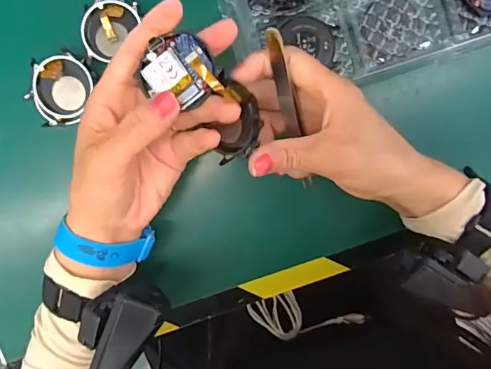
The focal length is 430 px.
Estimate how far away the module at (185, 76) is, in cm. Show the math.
Edge pixels: (139, 71), (222, 71)
Actual size ~ 4.5 cm
Size in the image = 222 - 139 = 83 px
Depth = focal length * actual size / size in the image = 430 * 4.5 / 83 = 23.3 cm
